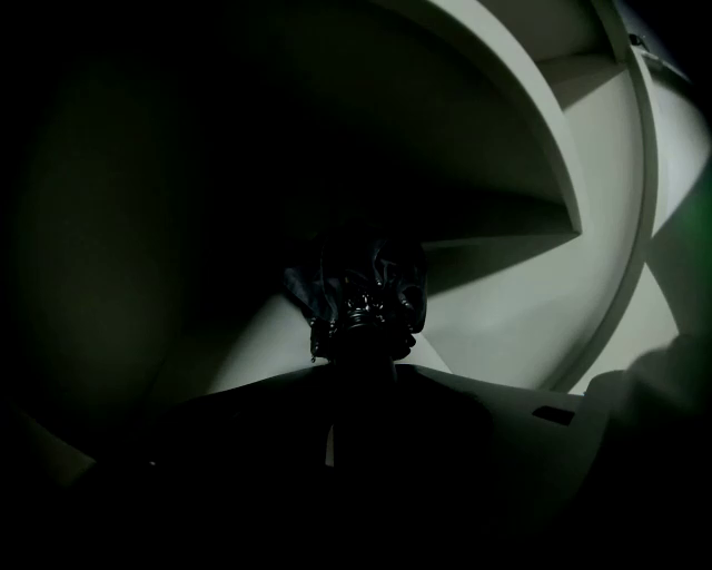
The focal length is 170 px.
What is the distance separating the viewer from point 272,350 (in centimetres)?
14.4

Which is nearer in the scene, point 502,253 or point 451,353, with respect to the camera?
point 502,253

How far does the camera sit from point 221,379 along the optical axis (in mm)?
98

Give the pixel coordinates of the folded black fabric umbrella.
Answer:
(363, 292)

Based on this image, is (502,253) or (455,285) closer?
(502,253)

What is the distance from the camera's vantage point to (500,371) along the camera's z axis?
5.02 inches

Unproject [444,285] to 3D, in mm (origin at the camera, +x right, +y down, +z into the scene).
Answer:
(118, 2, 216)

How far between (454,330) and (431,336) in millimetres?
41

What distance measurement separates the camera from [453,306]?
0.648 feet

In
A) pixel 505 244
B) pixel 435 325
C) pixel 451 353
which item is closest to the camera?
pixel 505 244

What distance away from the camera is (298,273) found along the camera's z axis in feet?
0.396

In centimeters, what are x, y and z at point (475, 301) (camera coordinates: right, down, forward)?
(13.4, 2.0, 17.0)

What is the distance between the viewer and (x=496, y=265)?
150mm

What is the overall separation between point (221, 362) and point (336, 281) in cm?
12.1

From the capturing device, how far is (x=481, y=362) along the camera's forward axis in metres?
0.149

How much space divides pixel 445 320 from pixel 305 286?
0.599 ft

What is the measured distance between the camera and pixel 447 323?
20.2cm

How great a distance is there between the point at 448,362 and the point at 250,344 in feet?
0.743
